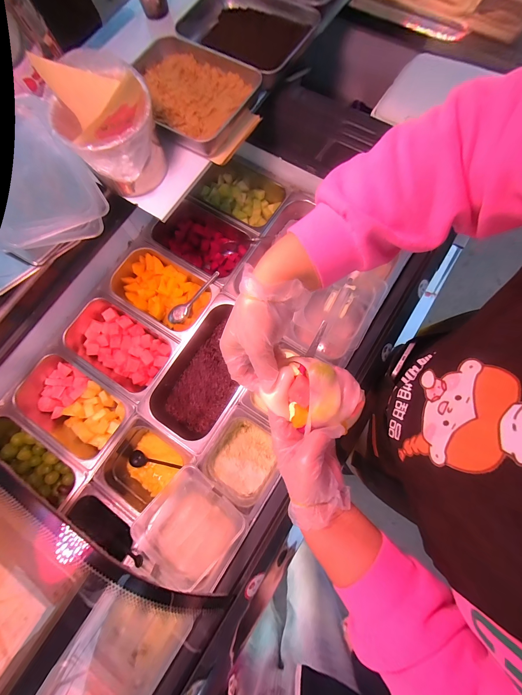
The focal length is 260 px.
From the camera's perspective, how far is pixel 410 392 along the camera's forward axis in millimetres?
297

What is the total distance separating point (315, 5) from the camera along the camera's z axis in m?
0.501

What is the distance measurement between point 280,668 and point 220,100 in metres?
1.126

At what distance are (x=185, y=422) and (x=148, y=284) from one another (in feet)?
1.188

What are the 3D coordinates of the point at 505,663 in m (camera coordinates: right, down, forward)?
(0.156, 0.202, 0.167)

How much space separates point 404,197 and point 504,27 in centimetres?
133.4

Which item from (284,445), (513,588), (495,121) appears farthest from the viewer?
(284,445)

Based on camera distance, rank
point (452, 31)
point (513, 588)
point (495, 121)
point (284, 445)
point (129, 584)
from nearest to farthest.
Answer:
point (513, 588) < point (495, 121) < point (284, 445) < point (129, 584) < point (452, 31)

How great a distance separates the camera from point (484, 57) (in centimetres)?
91.2

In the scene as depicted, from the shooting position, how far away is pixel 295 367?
318 mm

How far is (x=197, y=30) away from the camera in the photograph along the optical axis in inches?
23.67

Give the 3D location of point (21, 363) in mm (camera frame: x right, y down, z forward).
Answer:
(-558, 38, 609)

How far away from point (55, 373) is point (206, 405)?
372 mm

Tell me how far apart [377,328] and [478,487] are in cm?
42.4

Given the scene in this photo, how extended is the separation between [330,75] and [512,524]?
103.4 cm

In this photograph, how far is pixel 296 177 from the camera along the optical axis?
0.662m

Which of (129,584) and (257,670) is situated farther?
(257,670)

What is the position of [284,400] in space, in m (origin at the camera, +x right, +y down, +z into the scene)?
(0.028, 0.063, 0.311)

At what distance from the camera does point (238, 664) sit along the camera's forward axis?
0.514 m

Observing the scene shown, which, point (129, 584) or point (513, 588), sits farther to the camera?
point (129, 584)

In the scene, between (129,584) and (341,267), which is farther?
(129,584)

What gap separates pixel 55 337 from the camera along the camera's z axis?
630 millimetres

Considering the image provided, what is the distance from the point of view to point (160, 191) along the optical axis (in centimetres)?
49.2
